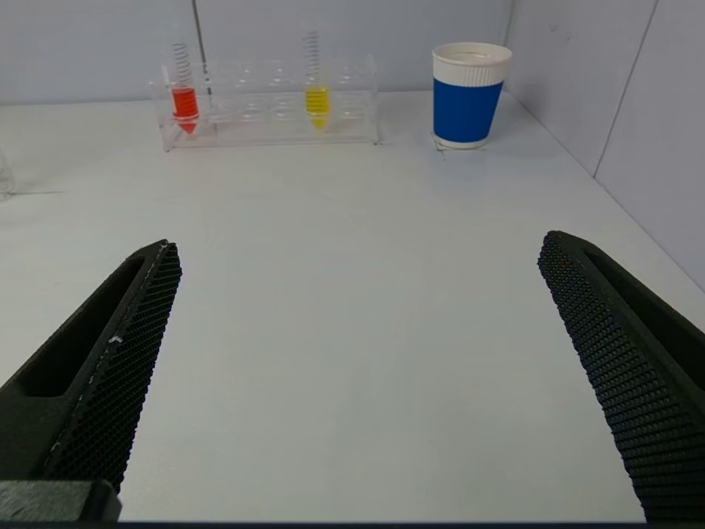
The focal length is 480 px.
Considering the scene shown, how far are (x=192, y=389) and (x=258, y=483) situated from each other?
7.0 centimetres

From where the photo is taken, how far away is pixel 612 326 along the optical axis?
3.71 inches

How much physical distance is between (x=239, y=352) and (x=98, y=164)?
327 mm

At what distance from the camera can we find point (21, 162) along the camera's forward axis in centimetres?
49.7

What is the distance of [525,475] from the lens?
0.226 metres

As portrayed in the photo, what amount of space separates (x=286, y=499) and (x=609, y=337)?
17.1cm

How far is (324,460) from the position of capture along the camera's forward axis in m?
0.230

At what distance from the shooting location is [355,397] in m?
0.260

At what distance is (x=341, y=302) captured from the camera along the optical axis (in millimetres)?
321

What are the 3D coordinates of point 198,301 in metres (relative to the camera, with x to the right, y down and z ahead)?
(-0.106, 0.025, 0.321)

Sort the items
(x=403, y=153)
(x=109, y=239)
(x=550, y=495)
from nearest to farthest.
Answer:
(x=550, y=495) → (x=109, y=239) → (x=403, y=153)

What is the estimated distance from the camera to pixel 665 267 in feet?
1.171

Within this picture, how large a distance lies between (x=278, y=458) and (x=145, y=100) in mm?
590

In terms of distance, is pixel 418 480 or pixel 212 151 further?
pixel 212 151

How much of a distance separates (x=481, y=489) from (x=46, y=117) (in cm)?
66.8

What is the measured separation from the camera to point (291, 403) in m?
0.256

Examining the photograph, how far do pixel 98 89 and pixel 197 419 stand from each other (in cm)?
58.3

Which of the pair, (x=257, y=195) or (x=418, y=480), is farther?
(x=257, y=195)

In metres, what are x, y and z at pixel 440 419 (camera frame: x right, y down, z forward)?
(0.045, 0.080, 0.250)

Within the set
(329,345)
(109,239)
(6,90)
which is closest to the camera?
(329,345)

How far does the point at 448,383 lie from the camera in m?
0.269

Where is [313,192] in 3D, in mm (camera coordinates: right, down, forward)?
(-37, -66, 439)

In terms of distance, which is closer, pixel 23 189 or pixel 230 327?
pixel 230 327
